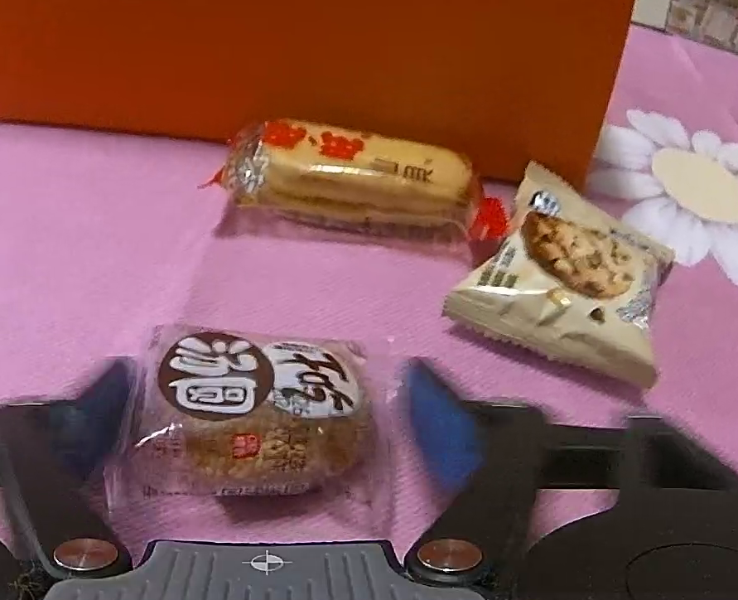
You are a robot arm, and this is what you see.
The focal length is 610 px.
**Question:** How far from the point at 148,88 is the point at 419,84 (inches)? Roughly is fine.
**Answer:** about 4 inches

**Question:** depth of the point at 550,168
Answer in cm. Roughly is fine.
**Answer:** about 24 centimeters

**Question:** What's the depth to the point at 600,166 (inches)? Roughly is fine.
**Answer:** about 11 inches

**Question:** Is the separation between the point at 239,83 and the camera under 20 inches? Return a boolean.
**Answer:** true

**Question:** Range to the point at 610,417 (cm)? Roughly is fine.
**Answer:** about 17 centimeters

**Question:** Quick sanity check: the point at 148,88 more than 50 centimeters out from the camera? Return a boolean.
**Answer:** false

